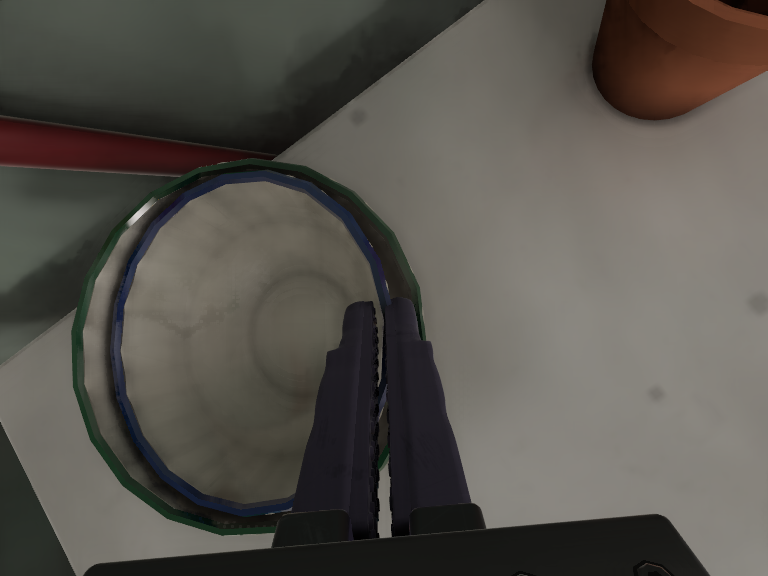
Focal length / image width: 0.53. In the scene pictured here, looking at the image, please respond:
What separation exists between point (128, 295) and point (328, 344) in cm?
10.4

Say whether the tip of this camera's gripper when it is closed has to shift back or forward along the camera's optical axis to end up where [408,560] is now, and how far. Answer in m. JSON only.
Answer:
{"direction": "back", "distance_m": 0.114}

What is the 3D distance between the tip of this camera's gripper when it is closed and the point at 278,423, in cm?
9.8

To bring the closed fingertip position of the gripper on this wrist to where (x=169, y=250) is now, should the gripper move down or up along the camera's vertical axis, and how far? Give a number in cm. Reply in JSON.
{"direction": "up", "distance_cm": 3.2}

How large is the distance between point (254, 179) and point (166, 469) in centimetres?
13.8

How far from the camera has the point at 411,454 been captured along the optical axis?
84mm

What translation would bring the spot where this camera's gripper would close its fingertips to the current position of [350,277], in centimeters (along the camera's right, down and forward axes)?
(-1.6, -1.8, 4.7)

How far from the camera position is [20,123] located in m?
0.186

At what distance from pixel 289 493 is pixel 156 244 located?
13.6cm

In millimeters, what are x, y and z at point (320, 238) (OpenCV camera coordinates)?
(-33, -26, 214)

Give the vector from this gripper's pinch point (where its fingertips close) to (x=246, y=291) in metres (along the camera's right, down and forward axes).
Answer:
(-0.079, -0.010, 0.075)

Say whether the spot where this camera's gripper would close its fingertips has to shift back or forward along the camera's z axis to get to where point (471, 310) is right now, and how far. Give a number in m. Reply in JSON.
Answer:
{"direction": "forward", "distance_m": 0.077}

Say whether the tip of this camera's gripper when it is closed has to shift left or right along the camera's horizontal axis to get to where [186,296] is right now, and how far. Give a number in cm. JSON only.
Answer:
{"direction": "left", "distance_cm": 10.9}

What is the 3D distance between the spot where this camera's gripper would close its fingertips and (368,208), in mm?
51

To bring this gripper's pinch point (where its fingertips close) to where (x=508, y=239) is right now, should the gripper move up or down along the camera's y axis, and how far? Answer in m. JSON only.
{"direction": "up", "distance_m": 0.041}

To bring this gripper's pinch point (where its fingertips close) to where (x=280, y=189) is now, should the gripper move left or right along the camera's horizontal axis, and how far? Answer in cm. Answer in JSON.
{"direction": "left", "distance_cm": 4.5}

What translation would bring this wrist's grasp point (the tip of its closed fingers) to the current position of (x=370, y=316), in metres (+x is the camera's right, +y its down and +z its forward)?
(-0.004, -0.002, -0.017)

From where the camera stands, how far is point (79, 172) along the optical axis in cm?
25.5

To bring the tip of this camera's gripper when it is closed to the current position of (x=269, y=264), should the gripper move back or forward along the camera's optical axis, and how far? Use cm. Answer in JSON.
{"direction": "forward", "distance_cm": 6.9}

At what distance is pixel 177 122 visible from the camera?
10.51 inches
